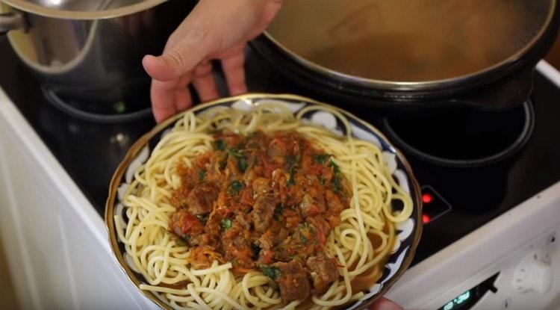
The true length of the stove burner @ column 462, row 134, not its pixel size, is seventeen centimetres.
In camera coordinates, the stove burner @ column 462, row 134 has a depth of one hundred twenty-two centimetres.
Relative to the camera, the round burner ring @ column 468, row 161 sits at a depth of one hundred nineteen centimetres.
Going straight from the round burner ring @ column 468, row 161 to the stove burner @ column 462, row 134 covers four centimetres.
